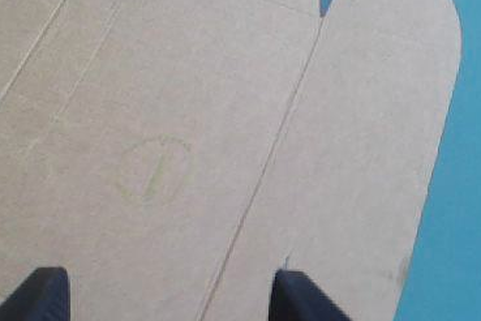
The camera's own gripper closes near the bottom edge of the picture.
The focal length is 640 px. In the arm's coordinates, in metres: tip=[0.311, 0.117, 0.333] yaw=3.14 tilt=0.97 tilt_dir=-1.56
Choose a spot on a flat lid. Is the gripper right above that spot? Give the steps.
Flat lid: at (137, 123)
Going straight down, the gripper lands: below the picture
Offset right in the picture ~ -0.022 m
Offset up in the picture ~ 0.220 m
Picture right, in the arm's axes = (cos(yaw), sin(yaw)) = (cos(3.14), sin(3.14)) = (-1.000, 0.002)
Picture up, in the arm's axes = (-sin(yaw), cos(yaw)) = (-0.002, -1.000)
Move = offset right * picture right + offset up * picture up = -0.022 * (-1.000, 0.002) + 0.220 * (-0.002, -1.000) = (0.022, -0.220) m
Goal = tip + move = (0.311, 0.117) + (0.022, -0.220) = (0.333, -0.103) m
Distance to move = sqrt(0.022**2 + (-0.220)**2) = 0.221 m
Lined up (within 0.02 m)? 0.221 >= 0.02, so no
